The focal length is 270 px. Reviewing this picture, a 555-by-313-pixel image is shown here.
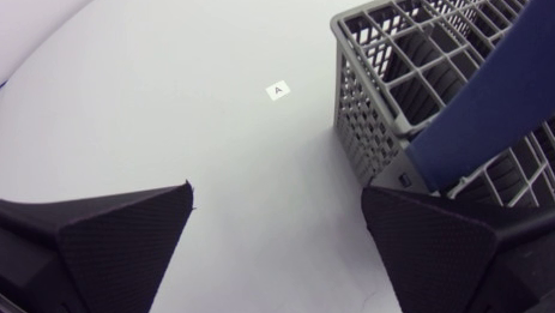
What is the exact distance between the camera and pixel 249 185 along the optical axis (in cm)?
21.4

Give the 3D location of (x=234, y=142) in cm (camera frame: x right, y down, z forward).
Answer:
(-3.6, -1.2, 22.6)

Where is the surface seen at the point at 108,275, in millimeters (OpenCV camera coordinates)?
(-42, 32, 54)

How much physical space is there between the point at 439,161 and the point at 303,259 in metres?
0.146

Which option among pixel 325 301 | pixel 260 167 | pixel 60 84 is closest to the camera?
pixel 325 301

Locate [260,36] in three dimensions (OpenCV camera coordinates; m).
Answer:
(-0.017, -0.121, 0.256)

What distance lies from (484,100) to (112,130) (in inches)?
11.93

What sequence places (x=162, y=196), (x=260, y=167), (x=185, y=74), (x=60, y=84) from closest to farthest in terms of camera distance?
1. (x=162, y=196)
2. (x=260, y=167)
3. (x=185, y=74)
4. (x=60, y=84)

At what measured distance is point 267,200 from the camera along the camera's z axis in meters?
0.209

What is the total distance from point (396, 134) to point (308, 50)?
0.180 meters

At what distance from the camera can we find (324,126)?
21.9 centimetres

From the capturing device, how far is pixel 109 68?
0.917ft

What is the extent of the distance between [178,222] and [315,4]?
262mm

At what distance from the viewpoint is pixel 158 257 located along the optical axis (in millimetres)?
80

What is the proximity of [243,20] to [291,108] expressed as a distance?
12.2cm

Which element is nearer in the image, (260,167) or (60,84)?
(260,167)

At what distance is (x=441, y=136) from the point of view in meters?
0.062

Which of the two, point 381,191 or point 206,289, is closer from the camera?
point 381,191

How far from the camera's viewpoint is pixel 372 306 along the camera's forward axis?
0.568ft

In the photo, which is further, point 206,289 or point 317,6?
point 317,6

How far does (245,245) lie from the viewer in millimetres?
201

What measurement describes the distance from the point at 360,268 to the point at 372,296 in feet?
0.085

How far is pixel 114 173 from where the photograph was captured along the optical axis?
0.236 meters
